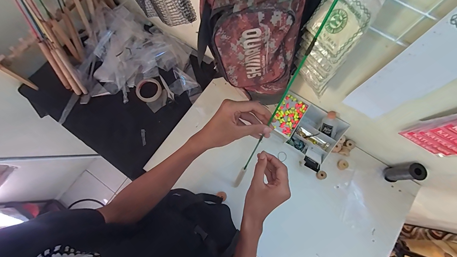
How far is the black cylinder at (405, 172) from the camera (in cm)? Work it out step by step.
Edge pixels: (383, 173), (426, 171)
Physical span ≈ 14.1 cm
Apparent span = √((426 − 383)² + (173 − 171)²) = 43 px
Focal length ≈ 210 px
Depth = focal length × physical span ÷ apparent span = 210 × 14.1 ÷ 43 = 68.9 cm
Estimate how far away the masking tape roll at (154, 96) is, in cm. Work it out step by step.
Edge pixels: (135, 90), (162, 90)
Physical span ≈ 10.5 cm
Apparent span = 162 − 135 = 27 px
Depth = focal length × physical span ÷ apparent span = 210 × 10.5 ÷ 27 = 81.7 cm
